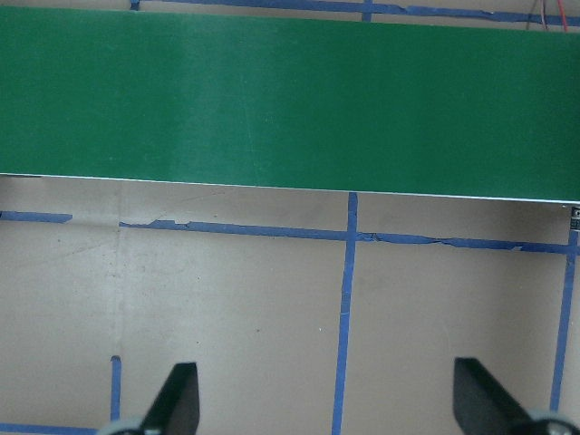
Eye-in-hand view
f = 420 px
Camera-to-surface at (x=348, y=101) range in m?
Looks like 0.376 m.
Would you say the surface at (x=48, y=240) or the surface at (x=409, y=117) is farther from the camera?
Probably the surface at (x=48, y=240).
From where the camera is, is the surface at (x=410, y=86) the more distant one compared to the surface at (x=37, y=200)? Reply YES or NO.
NO
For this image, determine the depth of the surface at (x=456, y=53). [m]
Approximately 0.370 m.
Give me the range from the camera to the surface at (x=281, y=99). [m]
0.377 m or so.
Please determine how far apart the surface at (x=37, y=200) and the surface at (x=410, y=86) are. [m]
It's about 0.400 m.
